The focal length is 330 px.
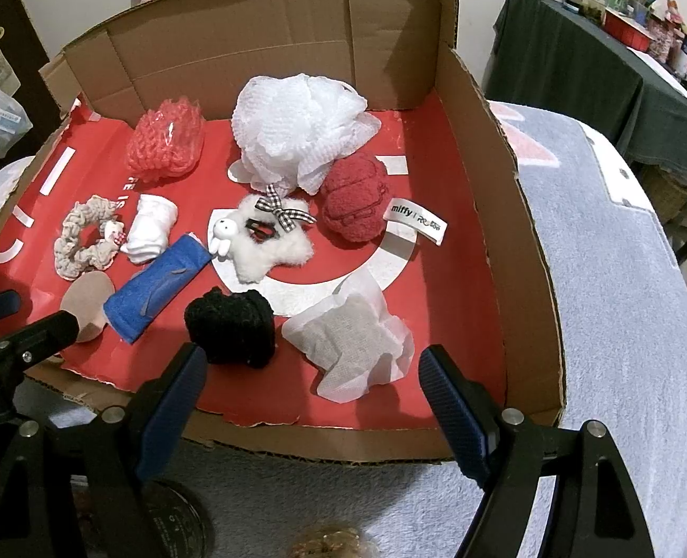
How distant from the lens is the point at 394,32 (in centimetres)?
19.5

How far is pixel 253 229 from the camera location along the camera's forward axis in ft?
0.608

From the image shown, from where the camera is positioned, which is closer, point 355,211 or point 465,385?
point 465,385

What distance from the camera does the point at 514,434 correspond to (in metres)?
0.067

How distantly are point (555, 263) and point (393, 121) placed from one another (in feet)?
0.569

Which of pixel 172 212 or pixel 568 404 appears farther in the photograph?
pixel 172 212

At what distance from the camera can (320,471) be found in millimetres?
137

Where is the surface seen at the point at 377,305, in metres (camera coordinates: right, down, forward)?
(0.017, 0.013, 0.162)

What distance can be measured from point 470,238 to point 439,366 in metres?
0.097

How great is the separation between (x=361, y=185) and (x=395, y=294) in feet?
0.205

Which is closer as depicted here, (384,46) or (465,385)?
(465,385)

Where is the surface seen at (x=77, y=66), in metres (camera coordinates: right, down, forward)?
(-0.257, -0.210, 0.186)

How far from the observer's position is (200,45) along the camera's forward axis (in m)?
0.201

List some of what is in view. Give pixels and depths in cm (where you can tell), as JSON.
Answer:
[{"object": "grey-white fleece cover", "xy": [618, 326]}, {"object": "dark-clothed table", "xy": [576, 47]}, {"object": "fluffy white star clip", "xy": [263, 240], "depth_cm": 18.3}, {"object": "red plush", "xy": [354, 199], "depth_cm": 17.2}, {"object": "black pompom", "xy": [232, 326], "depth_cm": 14.4}, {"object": "grey star sachet", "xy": [350, 337], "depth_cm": 14.8}]

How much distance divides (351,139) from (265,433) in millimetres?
169

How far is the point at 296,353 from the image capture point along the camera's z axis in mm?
163

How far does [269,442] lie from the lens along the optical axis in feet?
0.374

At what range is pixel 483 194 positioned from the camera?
0.158 metres
